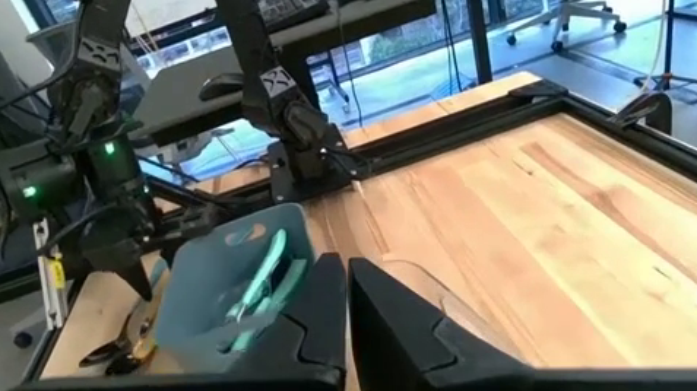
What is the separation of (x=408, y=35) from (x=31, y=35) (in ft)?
8.145

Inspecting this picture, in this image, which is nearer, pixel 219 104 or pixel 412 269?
pixel 412 269

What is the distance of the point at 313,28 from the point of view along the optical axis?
0.996m

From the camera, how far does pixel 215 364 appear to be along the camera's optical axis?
404 millimetres

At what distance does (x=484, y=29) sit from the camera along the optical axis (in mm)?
2563

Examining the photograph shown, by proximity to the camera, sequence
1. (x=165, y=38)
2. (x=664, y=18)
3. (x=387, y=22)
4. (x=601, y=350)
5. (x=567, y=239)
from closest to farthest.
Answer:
(x=601, y=350) → (x=567, y=239) → (x=387, y=22) → (x=664, y=18) → (x=165, y=38)

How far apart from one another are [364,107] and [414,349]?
311.9 centimetres

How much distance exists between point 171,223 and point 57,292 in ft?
0.703

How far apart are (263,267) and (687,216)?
0.410 metres

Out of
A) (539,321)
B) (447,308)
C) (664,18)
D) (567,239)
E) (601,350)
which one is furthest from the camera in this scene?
(664,18)

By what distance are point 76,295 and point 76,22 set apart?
377 mm

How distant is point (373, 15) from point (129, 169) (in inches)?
26.34

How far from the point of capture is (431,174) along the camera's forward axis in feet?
2.115

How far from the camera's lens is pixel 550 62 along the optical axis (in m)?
3.065

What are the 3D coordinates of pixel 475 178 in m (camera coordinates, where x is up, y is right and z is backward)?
(0.021, 0.157, -0.607)

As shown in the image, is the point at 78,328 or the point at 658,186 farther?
the point at 78,328

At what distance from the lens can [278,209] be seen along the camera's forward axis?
530mm

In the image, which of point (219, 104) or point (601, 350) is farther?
point (219, 104)

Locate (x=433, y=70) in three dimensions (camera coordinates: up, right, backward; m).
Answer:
(0.871, 0.581, -3.342)

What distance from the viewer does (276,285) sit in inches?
19.73

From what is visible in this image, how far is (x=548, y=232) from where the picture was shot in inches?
19.32

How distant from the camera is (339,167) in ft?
2.242

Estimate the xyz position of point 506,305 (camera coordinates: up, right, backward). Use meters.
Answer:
(-0.097, 0.137, -0.428)
